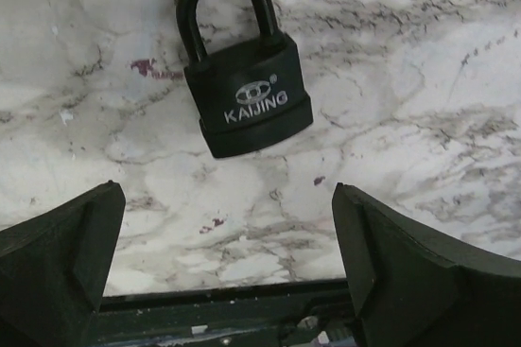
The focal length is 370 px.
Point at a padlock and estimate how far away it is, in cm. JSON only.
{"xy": [252, 99], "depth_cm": 17.3}
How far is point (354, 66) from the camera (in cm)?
21.0
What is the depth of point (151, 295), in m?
0.32
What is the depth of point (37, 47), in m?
0.16
